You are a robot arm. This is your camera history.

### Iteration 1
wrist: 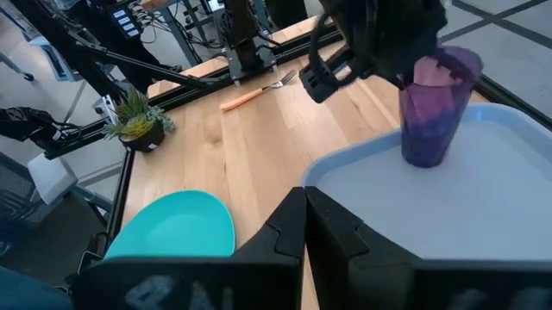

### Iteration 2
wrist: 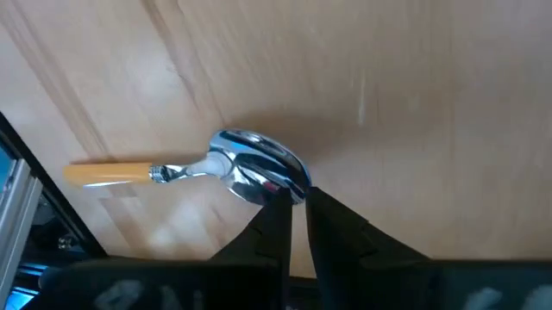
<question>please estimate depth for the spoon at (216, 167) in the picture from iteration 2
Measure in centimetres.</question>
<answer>13.4</answer>
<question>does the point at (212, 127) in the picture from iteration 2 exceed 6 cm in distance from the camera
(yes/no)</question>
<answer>Yes</answer>
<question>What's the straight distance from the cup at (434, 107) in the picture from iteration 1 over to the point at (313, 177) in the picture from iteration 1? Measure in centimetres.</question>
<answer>21.2</answer>
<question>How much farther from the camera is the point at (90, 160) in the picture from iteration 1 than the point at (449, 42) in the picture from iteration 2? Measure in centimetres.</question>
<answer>205.8</answer>
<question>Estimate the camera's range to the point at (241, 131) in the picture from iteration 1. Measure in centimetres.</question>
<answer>61.6</answer>
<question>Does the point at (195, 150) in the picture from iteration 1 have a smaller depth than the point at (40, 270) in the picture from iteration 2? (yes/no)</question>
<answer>No</answer>
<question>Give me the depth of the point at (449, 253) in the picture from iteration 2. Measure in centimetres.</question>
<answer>12.7</answer>
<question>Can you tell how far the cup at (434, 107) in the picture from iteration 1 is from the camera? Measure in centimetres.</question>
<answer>32.7</answer>
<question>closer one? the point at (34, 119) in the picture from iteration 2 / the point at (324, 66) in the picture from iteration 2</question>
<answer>point at (324, 66) in the picture from iteration 2</answer>
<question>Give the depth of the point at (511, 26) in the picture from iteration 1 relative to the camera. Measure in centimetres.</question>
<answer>171.0</answer>
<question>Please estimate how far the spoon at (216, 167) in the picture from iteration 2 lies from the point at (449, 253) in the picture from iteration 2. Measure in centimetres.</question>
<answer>11.5</answer>
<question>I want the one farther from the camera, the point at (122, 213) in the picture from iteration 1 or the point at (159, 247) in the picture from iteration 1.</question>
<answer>point at (122, 213) in the picture from iteration 1</answer>
